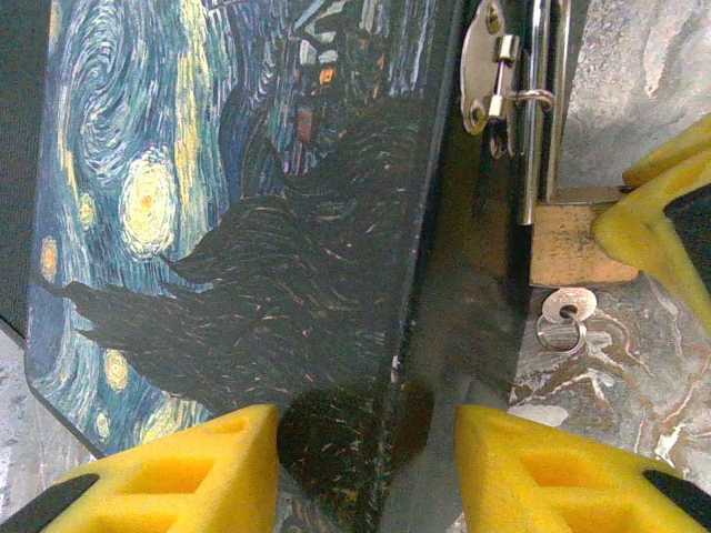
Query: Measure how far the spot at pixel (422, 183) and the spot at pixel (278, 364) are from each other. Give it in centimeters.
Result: 4.9
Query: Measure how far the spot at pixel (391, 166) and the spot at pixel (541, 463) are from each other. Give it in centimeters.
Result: 5.5
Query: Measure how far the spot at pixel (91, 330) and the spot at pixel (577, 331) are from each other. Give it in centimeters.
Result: 16.3
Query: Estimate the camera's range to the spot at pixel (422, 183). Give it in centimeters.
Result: 7.3
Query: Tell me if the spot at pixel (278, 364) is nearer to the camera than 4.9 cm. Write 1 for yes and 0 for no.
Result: 0
